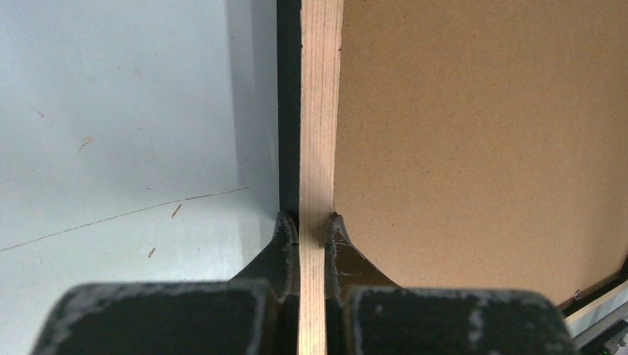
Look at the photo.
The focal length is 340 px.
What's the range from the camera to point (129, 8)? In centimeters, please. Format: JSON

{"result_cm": 10.3}

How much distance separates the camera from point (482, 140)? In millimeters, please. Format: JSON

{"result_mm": 188}

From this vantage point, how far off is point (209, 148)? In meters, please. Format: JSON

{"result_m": 0.129}

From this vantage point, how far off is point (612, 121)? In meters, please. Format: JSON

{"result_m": 0.259}

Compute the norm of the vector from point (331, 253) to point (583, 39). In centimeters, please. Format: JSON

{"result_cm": 21.4}

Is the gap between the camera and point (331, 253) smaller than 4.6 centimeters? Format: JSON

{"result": false}

